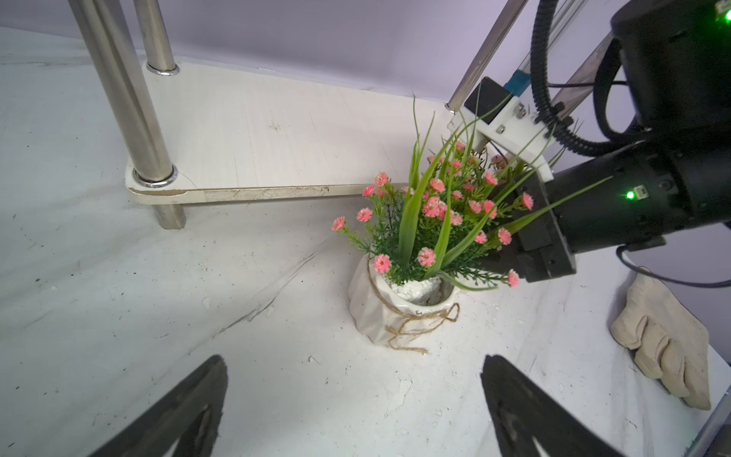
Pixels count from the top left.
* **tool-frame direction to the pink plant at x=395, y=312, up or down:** down
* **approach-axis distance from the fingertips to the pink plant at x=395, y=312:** 107 mm
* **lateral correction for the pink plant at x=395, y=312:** right by 32 mm
